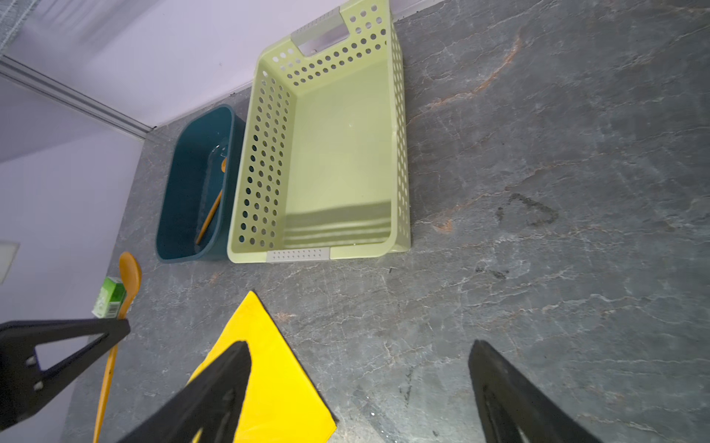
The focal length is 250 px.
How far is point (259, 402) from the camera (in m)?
0.319
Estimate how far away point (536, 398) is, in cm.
6.4
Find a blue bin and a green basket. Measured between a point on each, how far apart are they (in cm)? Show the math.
Blue bin: pixel (210, 139), depth ≈ 48.6 cm
Green basket: pixel (321, 200), depth ≈ 35.1 cm
Gap in the image plane ≈ 26.5 cm
Depth gap = 48.6 - 35.1 = 13.5 cm
Distance = √(gap in the image plane² + depth gap²) = √(26.5² + 13.5²) = 29.7 cm
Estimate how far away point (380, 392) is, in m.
0.260
